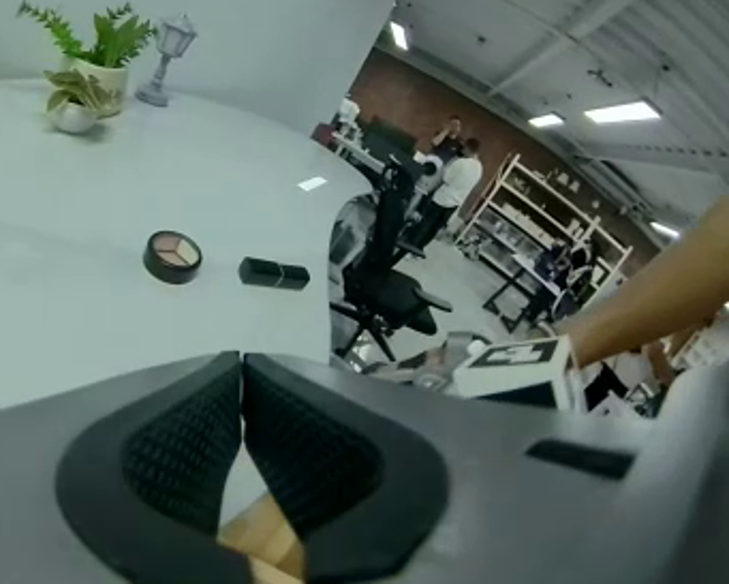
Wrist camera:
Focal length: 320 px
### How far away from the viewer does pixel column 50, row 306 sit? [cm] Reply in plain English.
The scene depth at pixel column 50, row 306 is 15 cm.

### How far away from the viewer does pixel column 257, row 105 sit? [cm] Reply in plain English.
The scene depth at pixel column 257, row 105 is 104 cm.

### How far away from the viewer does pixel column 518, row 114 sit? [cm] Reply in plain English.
The scene depth at pixel column 518, row 114 is 508 cm.

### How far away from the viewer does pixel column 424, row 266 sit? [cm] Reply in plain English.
The scene depth at pixel column 424, row 266 is 418 cm.

